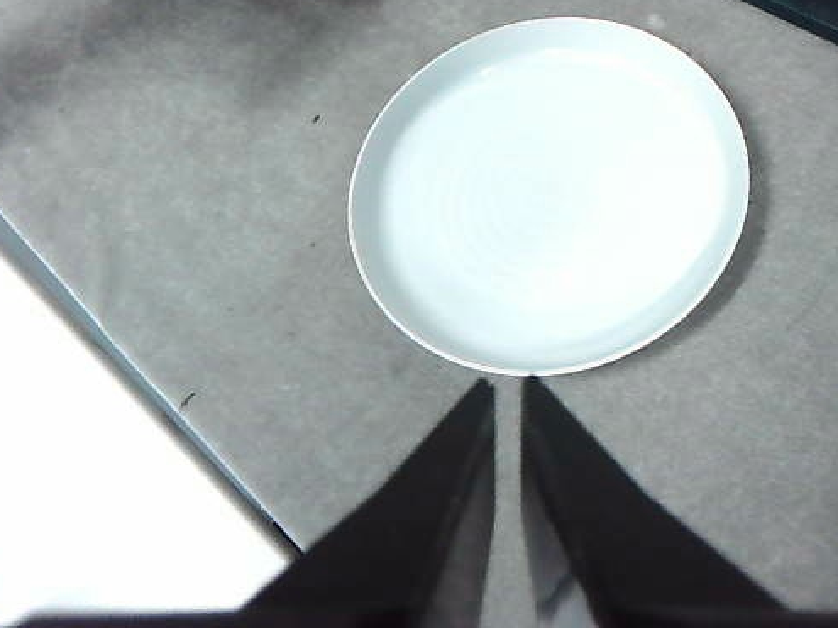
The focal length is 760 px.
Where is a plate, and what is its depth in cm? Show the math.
Position in the image: (549, 192)
Opposite edges: (349, 196), (747, 196)
Apparent size = 747 - 349 = 398 px
Real size ≈ 18.5 cm
Distance from the camera = focal length * real size / apparent size = 760 * 18.5 / 398 = 35.3 cm
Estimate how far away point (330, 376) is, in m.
0.352
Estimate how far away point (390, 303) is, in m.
0.346
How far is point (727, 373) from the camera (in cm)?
31.6
